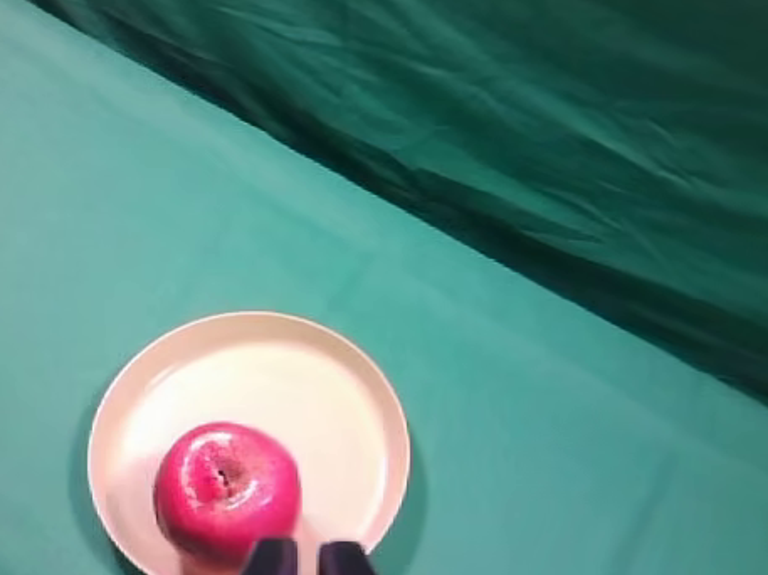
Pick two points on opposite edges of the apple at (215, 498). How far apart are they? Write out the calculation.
True span ≈ 7.5 cm
Opposite edges: (163, 533), (288, 451)
Span in pixels = √((288 - 163)² + (533 - 451)²) = 149 px
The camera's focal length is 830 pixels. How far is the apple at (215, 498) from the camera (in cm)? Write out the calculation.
Distance = focal length · true span / span in pixels = 830 · 7.5 / 149 = 41.8 cm
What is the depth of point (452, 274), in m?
0.57
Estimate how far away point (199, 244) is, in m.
0.58
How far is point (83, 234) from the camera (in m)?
0.59
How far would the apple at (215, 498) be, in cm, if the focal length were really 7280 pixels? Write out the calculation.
Distance = focal length · true span / span in pixels = 7280 · 7.5 / 149 = 366.4 cm
